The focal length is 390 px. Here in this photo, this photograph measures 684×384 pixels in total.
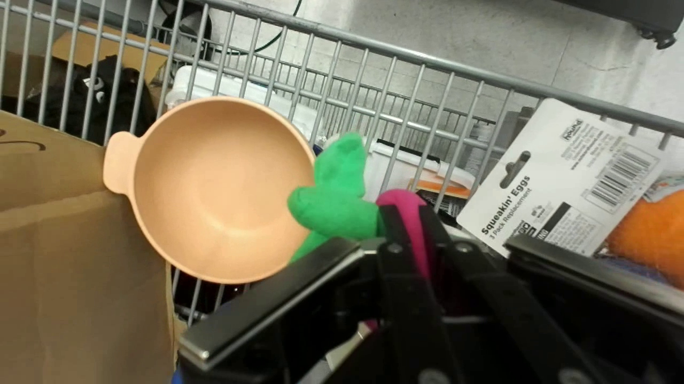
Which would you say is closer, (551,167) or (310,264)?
(310,264)

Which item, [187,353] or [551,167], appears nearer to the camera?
[187,353]

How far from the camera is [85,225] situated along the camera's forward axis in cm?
23.1

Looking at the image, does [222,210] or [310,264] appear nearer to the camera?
[310,264]

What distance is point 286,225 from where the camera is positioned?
0.275 m

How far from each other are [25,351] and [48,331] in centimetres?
1.3

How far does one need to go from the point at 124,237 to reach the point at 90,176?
0.048 metres

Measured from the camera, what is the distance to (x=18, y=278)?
19.9cm

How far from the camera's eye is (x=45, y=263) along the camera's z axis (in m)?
0.211

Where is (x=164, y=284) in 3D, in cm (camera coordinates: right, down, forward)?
(-14.3, 7.5, 31.9)

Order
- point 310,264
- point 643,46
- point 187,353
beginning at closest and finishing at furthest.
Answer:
point 187,353
point 310,264
point 643,46

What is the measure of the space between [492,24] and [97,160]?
0.903 m

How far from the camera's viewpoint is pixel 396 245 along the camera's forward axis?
12.6cm

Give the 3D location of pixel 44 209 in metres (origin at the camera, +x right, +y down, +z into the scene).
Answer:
(-0.156, 0.009, 0.207)

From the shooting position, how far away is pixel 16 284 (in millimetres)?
199

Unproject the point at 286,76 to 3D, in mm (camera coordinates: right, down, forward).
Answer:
(-129, -273, 924)

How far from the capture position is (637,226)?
221mm

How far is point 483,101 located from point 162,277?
82.8 centimetres

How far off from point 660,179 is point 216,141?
0.274 metres

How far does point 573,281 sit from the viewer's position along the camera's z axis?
0.112 meters

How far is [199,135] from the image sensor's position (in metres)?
0.268

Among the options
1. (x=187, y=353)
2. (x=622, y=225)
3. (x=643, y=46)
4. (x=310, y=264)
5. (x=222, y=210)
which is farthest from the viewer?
(x=643, y=46)

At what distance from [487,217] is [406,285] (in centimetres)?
18.3
